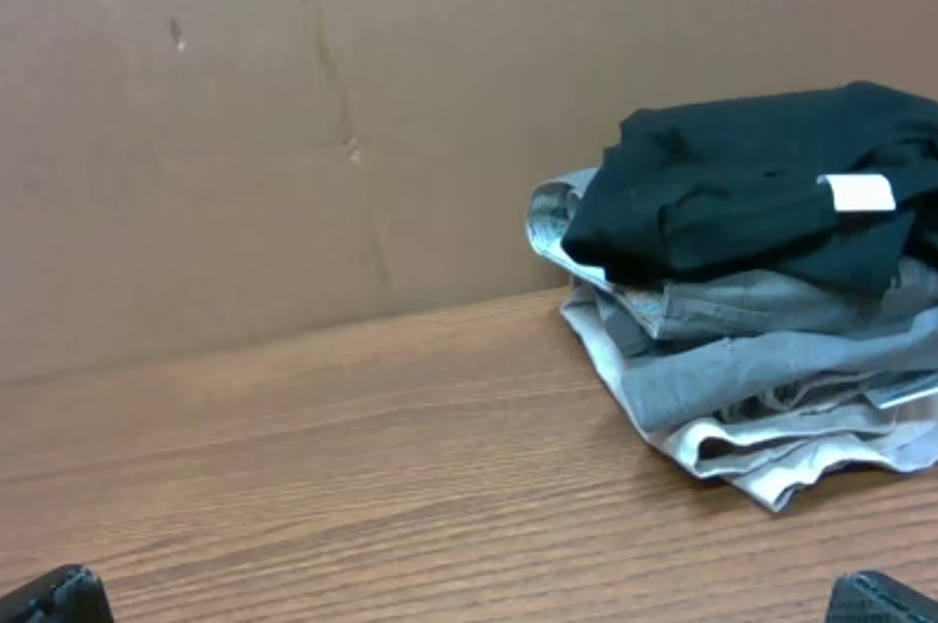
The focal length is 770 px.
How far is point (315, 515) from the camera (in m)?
0.424
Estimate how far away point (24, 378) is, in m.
0.686
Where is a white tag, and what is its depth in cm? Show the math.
Pixel: (863, 189)
Edges: (832, 193), (891, 193)
Apparent span = 891 - 832 = 59 px
True span ~ 2.6 cm
Depth = focal length * true span / apparent span = 770 * 2.6 / 59 = 33.9 cm
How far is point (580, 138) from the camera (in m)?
0.584
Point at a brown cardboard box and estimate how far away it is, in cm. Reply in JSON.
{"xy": [119, 133], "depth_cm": 58.6}
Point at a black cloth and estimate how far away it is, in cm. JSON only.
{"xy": [705, 206], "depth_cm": 37.1}
